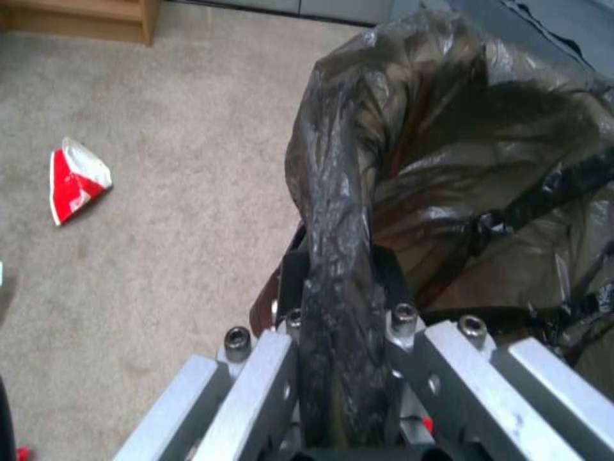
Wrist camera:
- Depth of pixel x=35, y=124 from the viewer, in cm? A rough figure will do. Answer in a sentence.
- From where the picture was taken, pixel x=35, y=124 is about 63 cm away.
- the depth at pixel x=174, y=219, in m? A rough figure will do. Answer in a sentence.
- The distance between the lens and pixel x=174, y=219 is 0.58 m.
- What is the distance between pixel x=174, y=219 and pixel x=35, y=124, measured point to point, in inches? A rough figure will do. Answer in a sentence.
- Pixel x=174, y=219 and pixel x=35, y=124 are 13 in apart.
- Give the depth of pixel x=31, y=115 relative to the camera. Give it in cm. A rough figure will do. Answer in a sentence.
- Along the camera's viewing axis, pixel x=31, y=115 is 64 cm out.
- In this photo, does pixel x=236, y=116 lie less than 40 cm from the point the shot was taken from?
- no
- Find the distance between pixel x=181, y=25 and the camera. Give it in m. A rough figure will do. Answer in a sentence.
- From the lens, pixel x=181, y=25 is about 0.96 m away.
